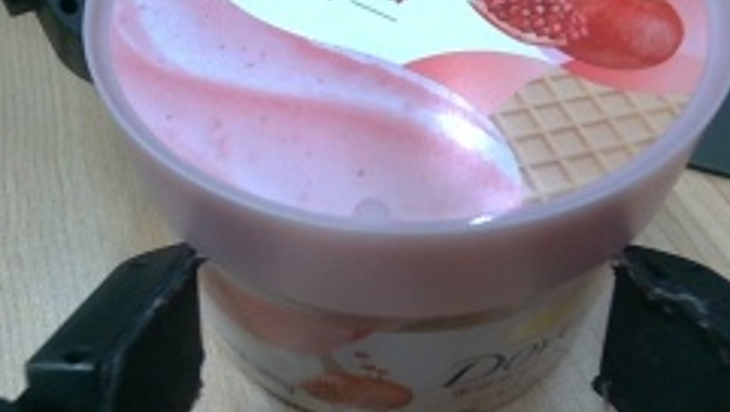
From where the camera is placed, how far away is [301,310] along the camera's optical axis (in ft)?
0.316

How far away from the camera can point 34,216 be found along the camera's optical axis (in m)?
0.163

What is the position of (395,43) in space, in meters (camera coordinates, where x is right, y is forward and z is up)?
(0.004, 0.093, 0.022)

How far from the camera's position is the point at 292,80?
9.0cm

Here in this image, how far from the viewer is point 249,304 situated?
87mm

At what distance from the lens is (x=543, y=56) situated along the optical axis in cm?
9.2

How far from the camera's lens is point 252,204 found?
78 millimetres

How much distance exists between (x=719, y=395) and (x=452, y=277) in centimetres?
3.2

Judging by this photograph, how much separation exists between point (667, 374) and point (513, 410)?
0.057m

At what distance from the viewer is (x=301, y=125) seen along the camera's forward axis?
0.085 meters

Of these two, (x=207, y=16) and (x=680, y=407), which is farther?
(x=207, y=16)

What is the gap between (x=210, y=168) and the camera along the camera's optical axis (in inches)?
3.19

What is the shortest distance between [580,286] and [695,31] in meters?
0.040

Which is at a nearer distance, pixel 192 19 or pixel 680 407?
pixel 680 407

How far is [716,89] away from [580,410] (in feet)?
0.235

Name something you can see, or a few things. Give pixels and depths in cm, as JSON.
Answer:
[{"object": "tub", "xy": [410, 125], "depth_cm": 8.5}]

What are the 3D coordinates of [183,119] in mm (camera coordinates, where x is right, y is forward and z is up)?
(-24, 86, 11)
